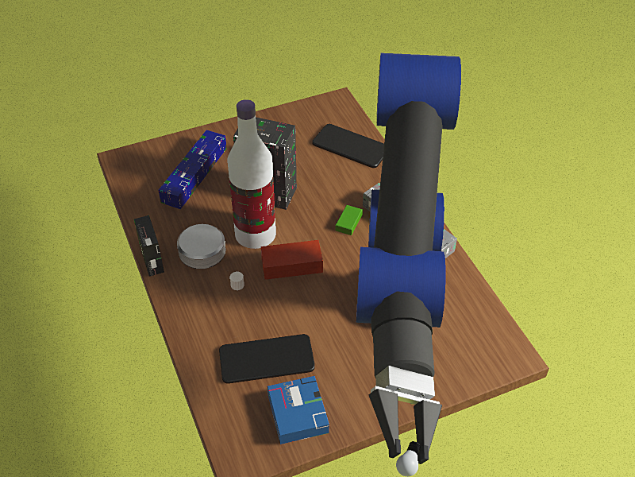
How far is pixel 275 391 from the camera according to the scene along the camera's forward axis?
1.300m

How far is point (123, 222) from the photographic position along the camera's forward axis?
1579mm

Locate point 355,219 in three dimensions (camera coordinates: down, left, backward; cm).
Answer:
(-3.5, -7.0, -156.1)

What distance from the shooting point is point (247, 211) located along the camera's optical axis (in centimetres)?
146.3

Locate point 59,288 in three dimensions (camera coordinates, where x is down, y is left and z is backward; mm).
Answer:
(156, 812, -2642)

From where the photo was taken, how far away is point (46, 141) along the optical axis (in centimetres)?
310.6

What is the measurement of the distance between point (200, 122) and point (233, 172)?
1.829 metres

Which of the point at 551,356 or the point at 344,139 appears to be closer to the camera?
the point at 344,139

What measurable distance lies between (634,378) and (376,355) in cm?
164.3

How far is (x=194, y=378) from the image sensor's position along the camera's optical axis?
135.0 centimetres

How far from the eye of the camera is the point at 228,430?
4.223ft

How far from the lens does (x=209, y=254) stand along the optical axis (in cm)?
148.0

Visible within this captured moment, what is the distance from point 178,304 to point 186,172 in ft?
0.964

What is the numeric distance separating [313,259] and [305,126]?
40.0 centimetres

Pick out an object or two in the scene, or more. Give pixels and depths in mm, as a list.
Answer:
- box (148,246): 1435 mm
- bottle (251,182): 1411 mm

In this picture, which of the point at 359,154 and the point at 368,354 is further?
the point at 359,154

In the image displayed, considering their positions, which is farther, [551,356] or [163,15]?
[163,15]

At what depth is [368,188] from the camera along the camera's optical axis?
164.1cm
